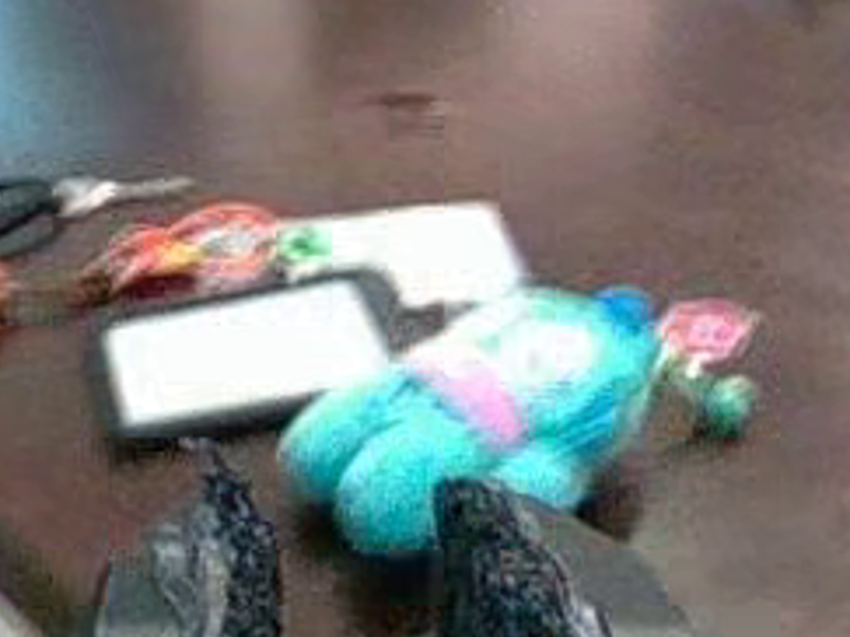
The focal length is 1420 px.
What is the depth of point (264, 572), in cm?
9.5
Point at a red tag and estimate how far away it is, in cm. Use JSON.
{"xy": [704, 330], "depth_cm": 42.4}
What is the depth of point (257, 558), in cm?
9.6
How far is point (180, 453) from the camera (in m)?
0.403
